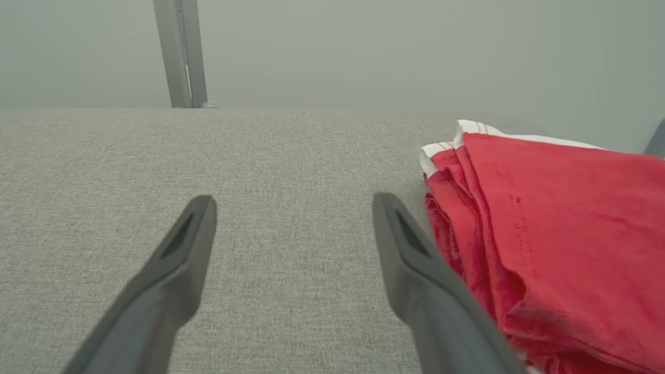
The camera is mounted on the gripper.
Say the depth of the garment at column 608, row 264.
A) 10.8 cm B) 3.2 cm C) 19.8 cm D) 5.9 cm
C)

So how far is the surface at column 356, row 312 from the surface at column 173, row 66?
A) 64.4 cm B) 37.2 cm
A)

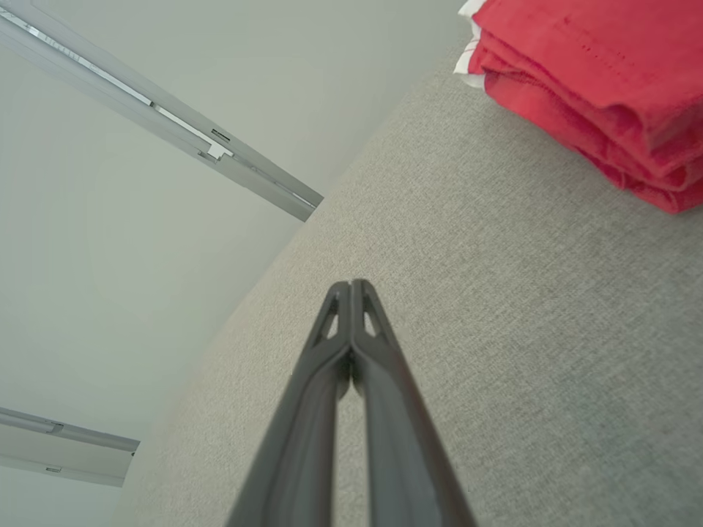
Say the depth of the surface at column 299, row 268.
A) 62.6 cm B) 37.4 cm C) 22.4 cm D) 13.4 cm
B)

So how far is the surface at column 479, row 366 from the garment at column 638, row 94?
A) 6.4 cm B) 11.9 cm C) 22.3 cm
B)

